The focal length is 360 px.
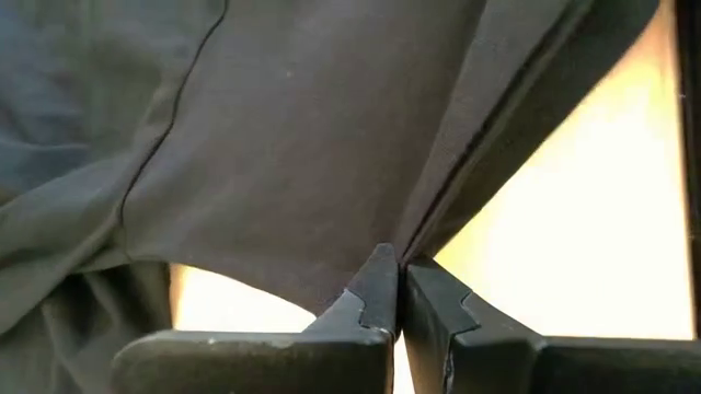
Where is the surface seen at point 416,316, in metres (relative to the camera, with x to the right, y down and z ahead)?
(0.014, 0.026, 0.078)

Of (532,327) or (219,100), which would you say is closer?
(532,327)

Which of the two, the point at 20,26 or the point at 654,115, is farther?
the point at 20,26

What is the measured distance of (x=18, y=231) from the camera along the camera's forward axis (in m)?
0.206

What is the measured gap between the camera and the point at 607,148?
13.6 cm

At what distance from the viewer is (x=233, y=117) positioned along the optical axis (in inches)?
6.98

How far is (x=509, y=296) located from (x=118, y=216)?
7.84 inches

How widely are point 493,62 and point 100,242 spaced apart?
0.711 ft

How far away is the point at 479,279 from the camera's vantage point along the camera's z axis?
147 millimetres

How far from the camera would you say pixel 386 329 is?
0.196 feet

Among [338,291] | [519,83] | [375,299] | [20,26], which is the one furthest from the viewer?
[20,26]

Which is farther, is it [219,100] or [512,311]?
[219,100]

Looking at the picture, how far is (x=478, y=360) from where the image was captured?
0.156 ft

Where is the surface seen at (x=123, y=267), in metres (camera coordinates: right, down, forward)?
(-0.136, 0.040, 0.208)

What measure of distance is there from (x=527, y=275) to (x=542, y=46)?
3.35 inches

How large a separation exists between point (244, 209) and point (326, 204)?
4.2cm

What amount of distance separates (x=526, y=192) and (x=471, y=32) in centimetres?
6.7

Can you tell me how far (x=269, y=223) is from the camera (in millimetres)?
167

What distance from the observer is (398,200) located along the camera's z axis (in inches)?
5.68

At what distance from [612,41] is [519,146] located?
4.6 cm

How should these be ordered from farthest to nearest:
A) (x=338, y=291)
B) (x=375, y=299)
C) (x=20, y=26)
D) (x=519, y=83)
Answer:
(x=20, y=26), (x=338, y=291), (x=519, y=83), (x=375, y=299)

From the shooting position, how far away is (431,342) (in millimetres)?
68

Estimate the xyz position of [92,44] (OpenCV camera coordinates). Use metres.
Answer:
(-0.160, -0.096, 0.214)
